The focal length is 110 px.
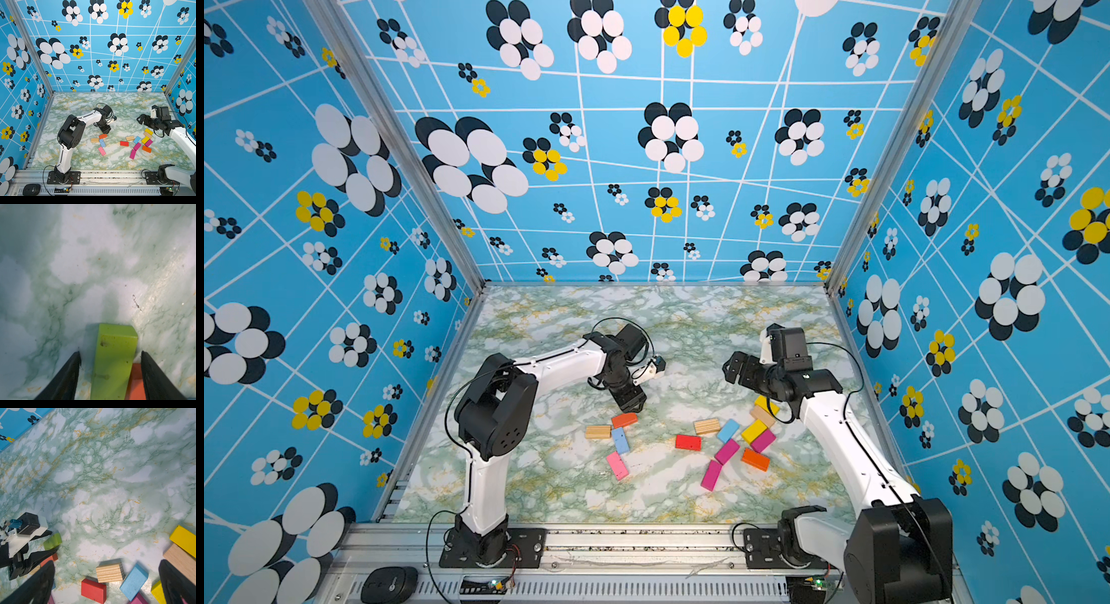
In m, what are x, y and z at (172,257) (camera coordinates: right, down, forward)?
(0.058, -0.032, 0.078)

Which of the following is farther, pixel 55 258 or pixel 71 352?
pixel 71 352

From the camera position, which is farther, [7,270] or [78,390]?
[78,390]

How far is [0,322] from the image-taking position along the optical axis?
3.54 inches

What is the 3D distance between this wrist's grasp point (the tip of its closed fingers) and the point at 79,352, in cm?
2.5

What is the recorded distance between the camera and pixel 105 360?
0.083m

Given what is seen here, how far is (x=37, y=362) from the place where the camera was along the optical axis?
0.326ft

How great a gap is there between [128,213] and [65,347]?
106 mm

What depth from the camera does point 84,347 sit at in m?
0.097

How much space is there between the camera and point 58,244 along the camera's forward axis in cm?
7.5

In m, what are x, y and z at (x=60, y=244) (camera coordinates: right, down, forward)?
(-0.025, -0.036, 0.075)

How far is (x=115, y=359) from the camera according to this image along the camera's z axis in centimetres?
8.3

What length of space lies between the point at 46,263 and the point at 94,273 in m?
0.033

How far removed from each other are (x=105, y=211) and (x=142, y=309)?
0.071 meters

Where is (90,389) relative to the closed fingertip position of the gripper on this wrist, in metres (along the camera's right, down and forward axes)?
(-0.017, 0.033, 0.013)

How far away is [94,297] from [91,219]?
0.050m

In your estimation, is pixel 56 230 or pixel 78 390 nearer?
pixel 56 230

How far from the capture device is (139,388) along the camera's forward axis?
3.63 inches

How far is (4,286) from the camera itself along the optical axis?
8.2cm

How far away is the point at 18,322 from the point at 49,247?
0.188ft

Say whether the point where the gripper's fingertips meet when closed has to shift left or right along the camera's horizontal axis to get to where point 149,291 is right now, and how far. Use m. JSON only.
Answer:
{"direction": "right", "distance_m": 0.032}

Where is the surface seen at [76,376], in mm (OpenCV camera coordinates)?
(-16, 54, 91)

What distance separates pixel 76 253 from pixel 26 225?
3.3 centimetres

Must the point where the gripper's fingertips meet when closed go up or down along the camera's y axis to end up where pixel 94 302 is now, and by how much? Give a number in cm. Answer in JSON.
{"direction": "up", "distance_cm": 4.6}

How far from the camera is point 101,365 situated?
3.32 inches
